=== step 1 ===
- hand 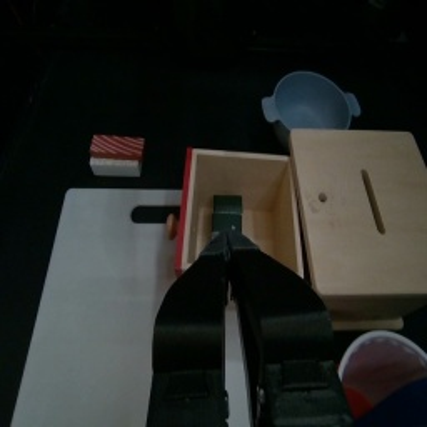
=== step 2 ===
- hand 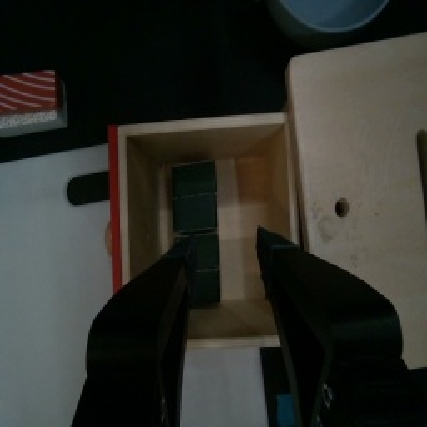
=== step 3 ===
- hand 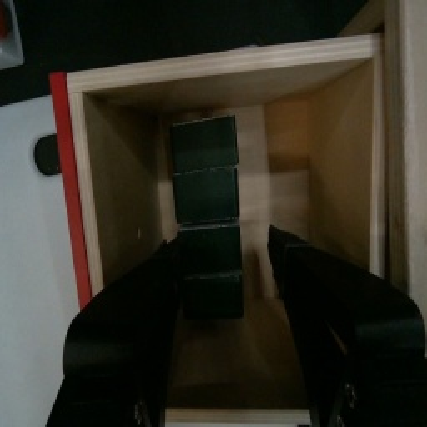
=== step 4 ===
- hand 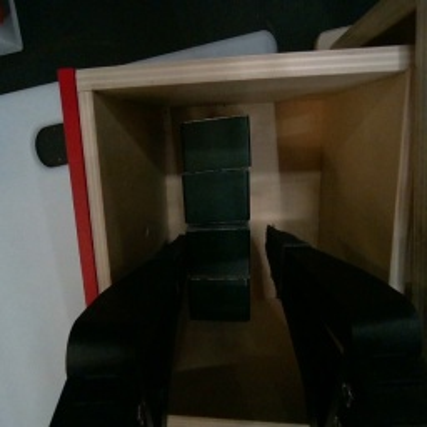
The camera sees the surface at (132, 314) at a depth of 7.6 centimetres.
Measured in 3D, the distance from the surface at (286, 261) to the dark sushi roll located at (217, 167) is 4.7 centimetres.
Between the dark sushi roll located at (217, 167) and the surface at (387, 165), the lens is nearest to the surface at (387, 165).
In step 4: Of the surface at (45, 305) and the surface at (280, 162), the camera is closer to the surface at (280, 162).
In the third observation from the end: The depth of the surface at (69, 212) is 26.6 centimetres.
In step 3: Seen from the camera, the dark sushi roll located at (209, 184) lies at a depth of 13.3 centimetres.
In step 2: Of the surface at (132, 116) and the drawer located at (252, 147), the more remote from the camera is the surface at (132, 116).
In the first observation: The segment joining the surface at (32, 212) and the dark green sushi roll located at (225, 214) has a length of 27.4 centimetres.
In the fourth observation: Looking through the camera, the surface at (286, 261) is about 11.7 centimetres away.
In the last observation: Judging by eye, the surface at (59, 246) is 20.2 centimetres from the camera.
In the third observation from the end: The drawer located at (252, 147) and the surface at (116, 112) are 14.8 centimetres apart.
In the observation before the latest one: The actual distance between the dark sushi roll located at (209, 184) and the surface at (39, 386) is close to 20.5 centimetres.
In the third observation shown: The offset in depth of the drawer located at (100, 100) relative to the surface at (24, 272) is -9.5 centimetres.
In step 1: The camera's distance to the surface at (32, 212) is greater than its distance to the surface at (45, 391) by 9.1 centimetres.
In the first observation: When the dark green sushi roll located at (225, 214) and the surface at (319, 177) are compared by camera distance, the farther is the dark green sushi roll located at (225, 214).
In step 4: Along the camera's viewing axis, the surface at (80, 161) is 9.8 centimetres out.
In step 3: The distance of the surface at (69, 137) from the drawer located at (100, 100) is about 2.0 centimetres.
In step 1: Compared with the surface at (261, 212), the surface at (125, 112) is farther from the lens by 8.6 centimetres.
